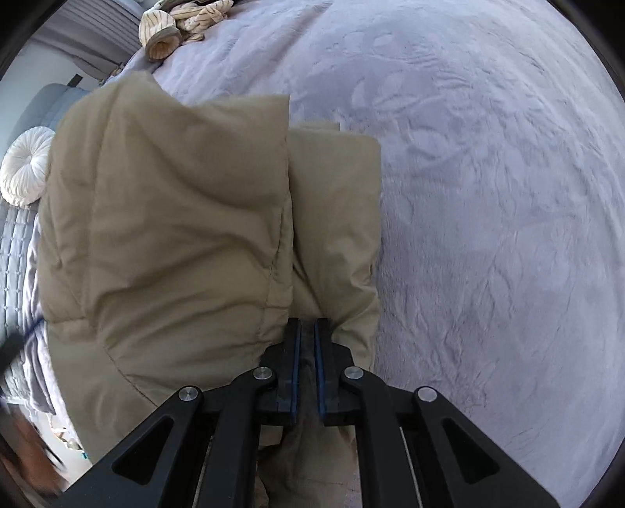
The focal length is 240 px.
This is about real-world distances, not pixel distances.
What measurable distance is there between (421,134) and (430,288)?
3.83 inches

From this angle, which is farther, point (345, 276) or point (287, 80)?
point (287, 80)

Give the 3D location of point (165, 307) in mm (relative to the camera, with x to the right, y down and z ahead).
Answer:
(-61, 18, 91)

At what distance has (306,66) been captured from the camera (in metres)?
0.17

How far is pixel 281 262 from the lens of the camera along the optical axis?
100mm

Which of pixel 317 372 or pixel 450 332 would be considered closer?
pixel 317 372

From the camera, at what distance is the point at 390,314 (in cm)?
12.1

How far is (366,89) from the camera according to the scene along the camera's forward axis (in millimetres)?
144

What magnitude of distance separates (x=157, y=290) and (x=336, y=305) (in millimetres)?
80

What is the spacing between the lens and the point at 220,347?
0.09 m

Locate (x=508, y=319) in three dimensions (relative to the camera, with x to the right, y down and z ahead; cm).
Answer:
(10.7, 2.8, 9.1)

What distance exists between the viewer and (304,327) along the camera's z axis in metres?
0.11

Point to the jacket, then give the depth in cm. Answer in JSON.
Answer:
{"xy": [176, 235], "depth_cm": 8.6}

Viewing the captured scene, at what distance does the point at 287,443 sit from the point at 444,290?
0.11 m

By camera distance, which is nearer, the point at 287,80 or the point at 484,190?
the point at 484,190

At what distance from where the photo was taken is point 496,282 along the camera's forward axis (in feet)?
0.32

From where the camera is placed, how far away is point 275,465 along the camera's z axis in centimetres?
8.8

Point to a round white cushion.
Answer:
(25,172)
